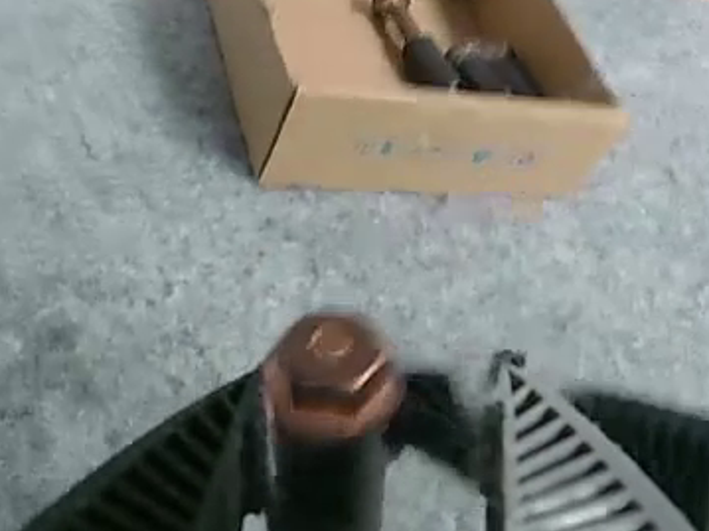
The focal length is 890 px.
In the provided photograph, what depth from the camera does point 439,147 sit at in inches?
13.24

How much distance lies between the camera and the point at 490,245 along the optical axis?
347mm

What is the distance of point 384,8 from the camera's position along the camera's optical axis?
0.416 meters

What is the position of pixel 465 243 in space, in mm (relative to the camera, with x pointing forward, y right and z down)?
(342, 42, -8)

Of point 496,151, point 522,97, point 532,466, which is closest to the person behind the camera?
point 532,466

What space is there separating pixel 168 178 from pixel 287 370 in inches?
8.14

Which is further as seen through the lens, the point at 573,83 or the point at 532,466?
the point at 573,83

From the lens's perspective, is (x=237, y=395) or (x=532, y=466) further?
(x=237, y=395)

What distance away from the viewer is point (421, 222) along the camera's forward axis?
1.119 ft

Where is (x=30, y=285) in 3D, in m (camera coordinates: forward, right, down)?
(0.266, -0.098, 0.006)

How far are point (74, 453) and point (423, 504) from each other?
103 millimetres

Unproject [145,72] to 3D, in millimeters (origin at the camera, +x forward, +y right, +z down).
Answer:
(340, -81, -75)

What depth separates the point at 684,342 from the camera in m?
0.351

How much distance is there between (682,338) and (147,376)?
0.684 feet

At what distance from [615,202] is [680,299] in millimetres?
51

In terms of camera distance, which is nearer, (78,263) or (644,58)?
(78,263)

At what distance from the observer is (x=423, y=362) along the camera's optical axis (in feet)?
0.984

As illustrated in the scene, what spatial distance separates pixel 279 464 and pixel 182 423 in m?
0.015

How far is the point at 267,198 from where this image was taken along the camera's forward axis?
321mm

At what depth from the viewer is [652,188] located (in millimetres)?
405

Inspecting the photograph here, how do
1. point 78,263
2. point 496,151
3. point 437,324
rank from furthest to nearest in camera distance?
point 496,151
point 437,324
point 78,263

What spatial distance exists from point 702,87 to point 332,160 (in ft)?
0.816

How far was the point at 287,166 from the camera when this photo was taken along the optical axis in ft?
1.055
